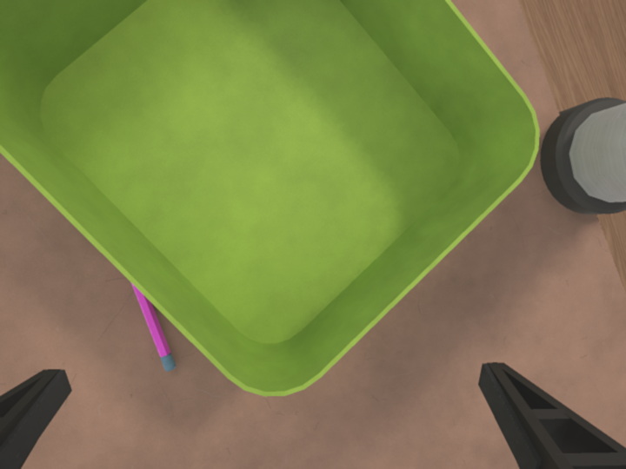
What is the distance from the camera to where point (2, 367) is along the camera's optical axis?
27.5cm

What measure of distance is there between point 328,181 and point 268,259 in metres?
0.072

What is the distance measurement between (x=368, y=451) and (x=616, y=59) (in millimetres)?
1440

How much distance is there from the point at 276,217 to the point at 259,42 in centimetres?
12.5

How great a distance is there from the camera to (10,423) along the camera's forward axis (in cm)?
8.3

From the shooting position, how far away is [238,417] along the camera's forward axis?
298mm

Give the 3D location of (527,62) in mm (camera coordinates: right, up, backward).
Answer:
(169, 136, -322)

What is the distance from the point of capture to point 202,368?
0.294m

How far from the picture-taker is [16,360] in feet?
0.907

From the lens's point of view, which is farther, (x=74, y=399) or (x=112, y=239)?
(x=74, y=399)

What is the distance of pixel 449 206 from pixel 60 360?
28.7 cm

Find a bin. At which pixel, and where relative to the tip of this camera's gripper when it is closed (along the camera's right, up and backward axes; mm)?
(263, 157), offset (-26, 90, -192)

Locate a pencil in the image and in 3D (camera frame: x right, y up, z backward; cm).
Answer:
(156, 331), at (-10.8, -6.7, -28.2)

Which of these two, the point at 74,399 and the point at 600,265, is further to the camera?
the point at 600,265

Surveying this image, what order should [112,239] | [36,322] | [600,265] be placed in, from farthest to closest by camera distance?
[600,265] → [36,322] → [112,239]

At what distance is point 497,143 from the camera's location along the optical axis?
0.264m

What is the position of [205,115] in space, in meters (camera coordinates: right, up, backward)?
(-0.075, 0.084, -0.287)

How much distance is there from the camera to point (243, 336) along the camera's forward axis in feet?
0.948

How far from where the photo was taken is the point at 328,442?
1.011 ft
